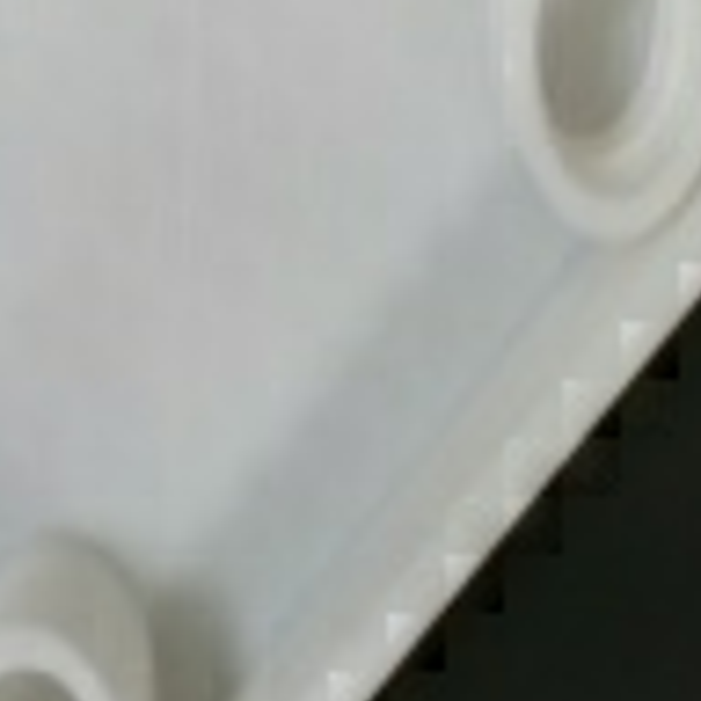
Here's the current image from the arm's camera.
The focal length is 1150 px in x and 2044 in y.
The depth at the panel at (230, 193) is 0.199 meters.
Of the spot at (587, 215) and the spot at (186, 230), the one farther from the camera is the spot at (186, 230).
From the lens, the spot at (266, 470) is about 0.205 meters away.
In the real scene, the panel at (230, 193) and the spot at (580, 69) are separated by 0.060 meters, point to point.
Measured from the camera, the spot at (624, 105) is 0.194 meters away.
From where the picture was taken, the spot at (617, 544) is about 0.209 meters away.
In this image, the depth of the spot at (580, 69) is roughly 0.195 meters.
